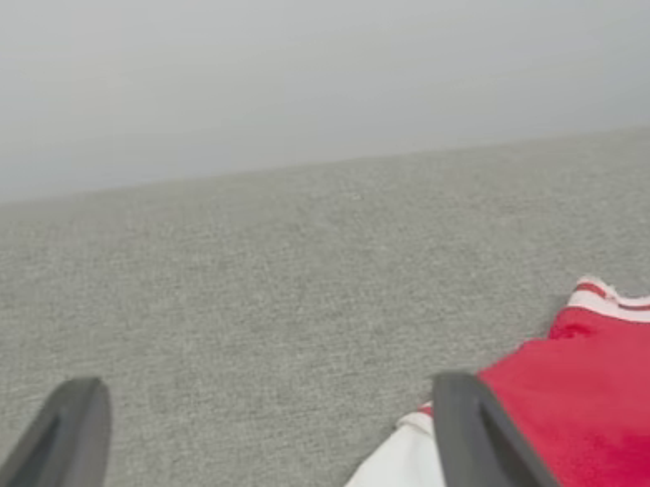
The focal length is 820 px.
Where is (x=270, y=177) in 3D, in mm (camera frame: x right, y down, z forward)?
(-27, -32, 397)

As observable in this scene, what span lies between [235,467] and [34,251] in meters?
0.153

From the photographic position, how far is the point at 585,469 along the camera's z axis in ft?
0.795

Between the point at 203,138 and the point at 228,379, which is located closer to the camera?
the point at 228,379

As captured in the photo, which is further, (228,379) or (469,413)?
(228,379)

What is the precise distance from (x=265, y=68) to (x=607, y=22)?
249 millimetres

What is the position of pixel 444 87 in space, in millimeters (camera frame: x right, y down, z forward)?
(84, -111, 594)

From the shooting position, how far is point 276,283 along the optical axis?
327mm

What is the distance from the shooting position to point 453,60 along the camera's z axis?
1.908 feet

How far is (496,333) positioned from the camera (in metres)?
0.298

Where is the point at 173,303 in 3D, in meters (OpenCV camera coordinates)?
(-0.059, 0.024, 0.318)

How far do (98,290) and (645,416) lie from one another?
0.205 m

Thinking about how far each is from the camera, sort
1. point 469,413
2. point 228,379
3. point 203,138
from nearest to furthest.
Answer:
point 469,413 → point 228,379 → point 203,138

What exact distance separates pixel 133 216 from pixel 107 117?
0.629ft

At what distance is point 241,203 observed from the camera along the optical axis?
1.232ft

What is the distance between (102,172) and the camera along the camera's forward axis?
22.13 inches

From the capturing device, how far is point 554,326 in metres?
0.290

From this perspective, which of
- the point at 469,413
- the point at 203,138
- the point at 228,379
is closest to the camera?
the point at 469,413

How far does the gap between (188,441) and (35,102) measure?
33.2 centimetres

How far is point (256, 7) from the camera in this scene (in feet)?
1.706

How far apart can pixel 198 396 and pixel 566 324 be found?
0.423ft

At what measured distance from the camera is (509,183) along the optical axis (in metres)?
0.391
